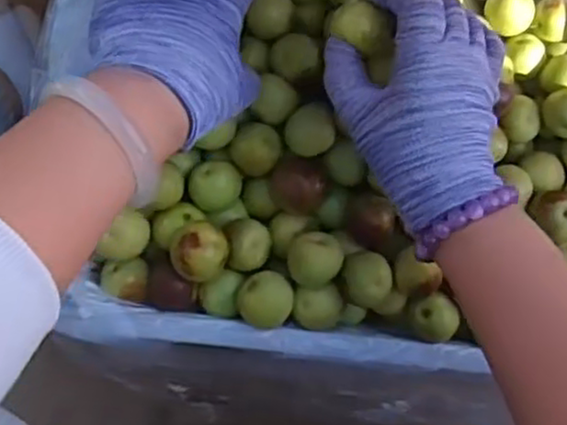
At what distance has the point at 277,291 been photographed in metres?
0.456

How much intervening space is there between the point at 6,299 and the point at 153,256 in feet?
0.686

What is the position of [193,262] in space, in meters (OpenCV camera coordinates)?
(-0.053, 0.028, 0.442)

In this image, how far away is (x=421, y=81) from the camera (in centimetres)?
36.0

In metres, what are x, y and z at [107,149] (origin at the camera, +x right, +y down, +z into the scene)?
(-0.077, -0.030, 0.324)

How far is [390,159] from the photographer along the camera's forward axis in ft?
1.243

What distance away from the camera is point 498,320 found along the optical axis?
0.352 metres

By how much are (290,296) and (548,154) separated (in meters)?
0.201

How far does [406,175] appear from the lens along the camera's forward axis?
14.77 inches

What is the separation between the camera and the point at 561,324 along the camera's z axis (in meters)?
0.330

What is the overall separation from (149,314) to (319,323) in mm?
108

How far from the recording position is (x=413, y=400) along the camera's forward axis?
565mm

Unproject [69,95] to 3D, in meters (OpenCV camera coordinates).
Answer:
(-0.097, -0.055, 0.330)

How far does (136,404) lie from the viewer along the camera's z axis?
0.680 metres

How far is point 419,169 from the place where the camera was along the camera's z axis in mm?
369
